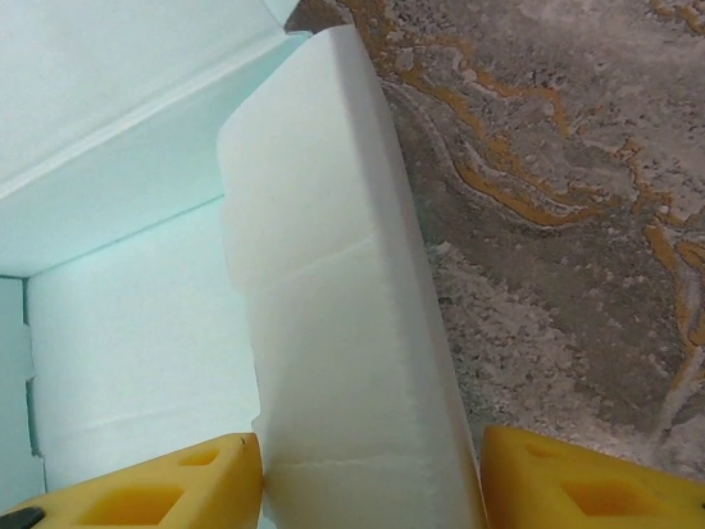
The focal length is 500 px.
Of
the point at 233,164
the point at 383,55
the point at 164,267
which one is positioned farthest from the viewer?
the point at 164,267

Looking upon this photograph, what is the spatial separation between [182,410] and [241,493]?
7.0 centimetres

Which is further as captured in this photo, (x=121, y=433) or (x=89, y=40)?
(x=121, y=433)

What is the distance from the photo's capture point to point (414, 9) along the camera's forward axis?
4.89 inches

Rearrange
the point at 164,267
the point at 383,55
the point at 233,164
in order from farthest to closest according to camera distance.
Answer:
1. the point at 164,267
2. the point at 383,55
3. the point at 233,164

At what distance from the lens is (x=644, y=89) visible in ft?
0.344

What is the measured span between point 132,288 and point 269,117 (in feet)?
0.284

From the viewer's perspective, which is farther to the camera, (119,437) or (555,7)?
(119,437)

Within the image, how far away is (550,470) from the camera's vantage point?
0.071m

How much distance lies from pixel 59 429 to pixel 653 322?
0.177 meters

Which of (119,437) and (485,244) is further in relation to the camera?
(119,437)

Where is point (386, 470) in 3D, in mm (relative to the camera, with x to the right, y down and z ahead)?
(5, 32, 77)

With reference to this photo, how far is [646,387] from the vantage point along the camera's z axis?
0.106m

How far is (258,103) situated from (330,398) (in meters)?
0.057

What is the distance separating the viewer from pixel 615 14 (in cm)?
10.6

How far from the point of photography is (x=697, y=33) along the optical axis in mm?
101

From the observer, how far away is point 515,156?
4.56 inches

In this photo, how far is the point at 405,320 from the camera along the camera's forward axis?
76 millimetres

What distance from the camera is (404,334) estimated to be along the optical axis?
7.6 cm

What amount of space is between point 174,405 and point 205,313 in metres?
0.029

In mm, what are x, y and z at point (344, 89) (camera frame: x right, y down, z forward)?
(-1, -29, 83)

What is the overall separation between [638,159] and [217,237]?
0.107 meters

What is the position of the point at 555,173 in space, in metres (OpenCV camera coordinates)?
(0.046, -0.021, 0.112)
